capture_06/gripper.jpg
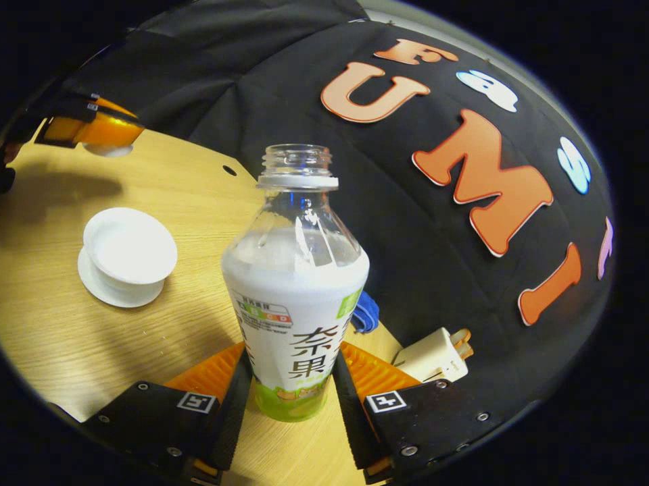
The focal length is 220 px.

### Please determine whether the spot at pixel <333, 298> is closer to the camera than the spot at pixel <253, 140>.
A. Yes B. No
A.

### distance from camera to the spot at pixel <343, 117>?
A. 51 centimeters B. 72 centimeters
A.

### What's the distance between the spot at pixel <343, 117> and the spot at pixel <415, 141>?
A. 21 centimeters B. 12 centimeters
A.

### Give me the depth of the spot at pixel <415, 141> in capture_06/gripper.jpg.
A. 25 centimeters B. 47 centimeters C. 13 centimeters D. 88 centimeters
B.

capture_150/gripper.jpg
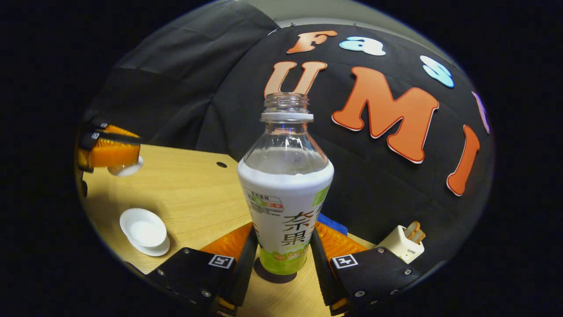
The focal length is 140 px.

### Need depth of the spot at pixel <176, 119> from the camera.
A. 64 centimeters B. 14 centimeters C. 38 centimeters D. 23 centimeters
A.

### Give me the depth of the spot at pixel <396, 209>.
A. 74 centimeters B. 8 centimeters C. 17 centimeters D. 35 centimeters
D.

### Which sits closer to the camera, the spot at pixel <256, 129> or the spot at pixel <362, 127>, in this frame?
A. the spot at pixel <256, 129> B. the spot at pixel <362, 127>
B.

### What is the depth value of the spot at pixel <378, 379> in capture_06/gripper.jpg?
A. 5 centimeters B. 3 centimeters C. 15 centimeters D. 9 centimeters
D.

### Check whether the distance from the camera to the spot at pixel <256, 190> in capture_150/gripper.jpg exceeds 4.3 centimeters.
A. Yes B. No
A.

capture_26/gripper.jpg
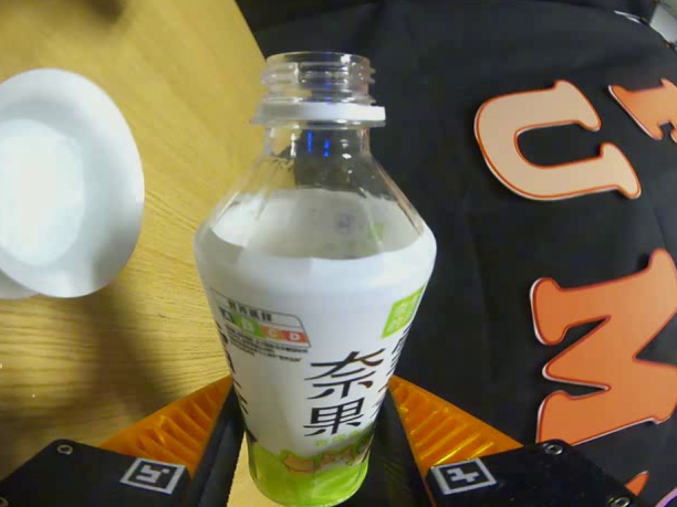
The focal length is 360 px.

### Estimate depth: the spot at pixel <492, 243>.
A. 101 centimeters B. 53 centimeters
B.

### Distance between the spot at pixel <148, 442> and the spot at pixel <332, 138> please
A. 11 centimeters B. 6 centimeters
A.

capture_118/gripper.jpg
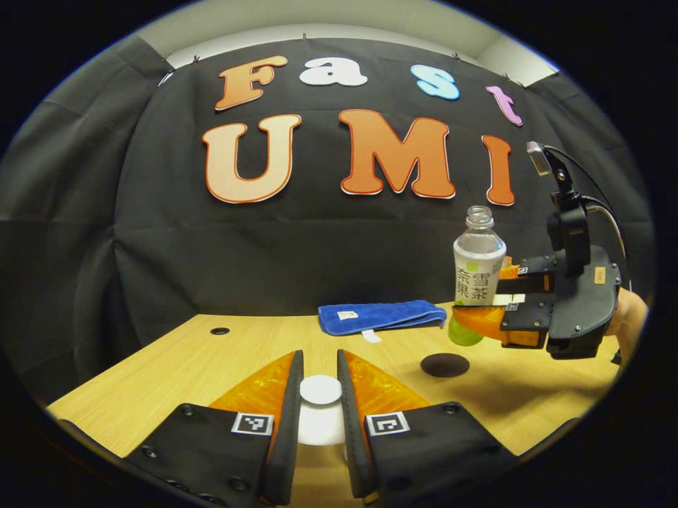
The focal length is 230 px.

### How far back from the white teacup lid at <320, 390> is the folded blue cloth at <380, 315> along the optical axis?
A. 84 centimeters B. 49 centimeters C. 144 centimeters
B.

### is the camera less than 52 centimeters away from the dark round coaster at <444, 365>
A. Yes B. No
A.

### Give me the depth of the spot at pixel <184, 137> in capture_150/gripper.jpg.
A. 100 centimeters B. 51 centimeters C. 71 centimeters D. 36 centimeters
C.

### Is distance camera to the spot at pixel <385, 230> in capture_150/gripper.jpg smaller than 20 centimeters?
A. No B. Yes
A.

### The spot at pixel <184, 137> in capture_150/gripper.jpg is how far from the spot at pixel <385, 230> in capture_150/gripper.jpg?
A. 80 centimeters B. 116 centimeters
B.

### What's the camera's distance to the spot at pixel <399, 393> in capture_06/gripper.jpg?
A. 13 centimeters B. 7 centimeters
B.

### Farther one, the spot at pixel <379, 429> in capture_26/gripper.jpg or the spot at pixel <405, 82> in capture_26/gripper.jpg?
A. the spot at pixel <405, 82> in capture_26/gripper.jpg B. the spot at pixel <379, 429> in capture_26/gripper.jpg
A.

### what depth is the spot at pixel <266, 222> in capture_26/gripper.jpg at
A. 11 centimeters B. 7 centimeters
B.

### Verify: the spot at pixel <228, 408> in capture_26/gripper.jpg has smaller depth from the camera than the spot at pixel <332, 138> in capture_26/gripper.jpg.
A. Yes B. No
B.

